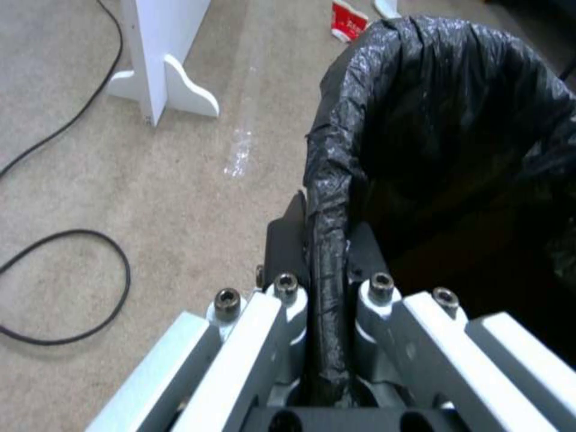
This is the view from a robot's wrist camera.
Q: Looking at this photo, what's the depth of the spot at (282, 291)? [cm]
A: 8.8 cm
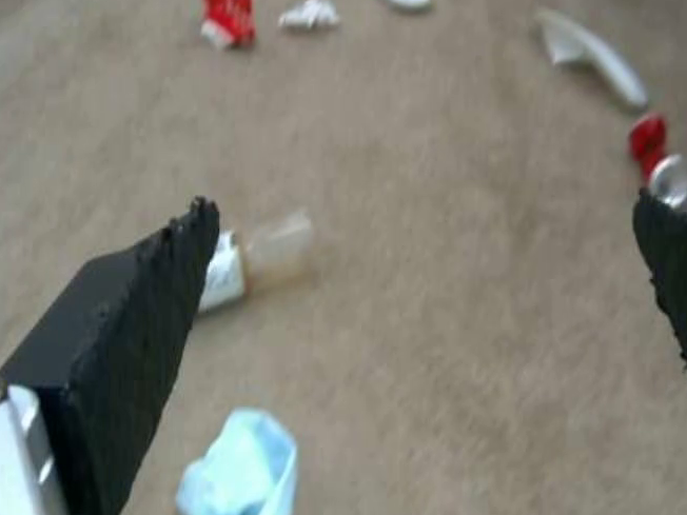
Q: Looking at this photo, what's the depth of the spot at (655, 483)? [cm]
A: 43.2 cm
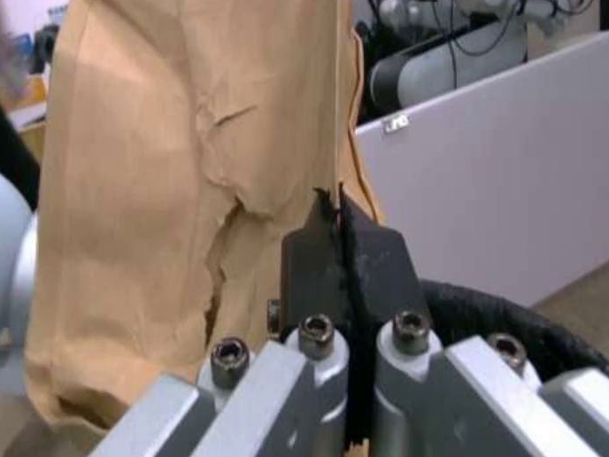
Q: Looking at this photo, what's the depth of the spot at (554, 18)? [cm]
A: 136.1 cm
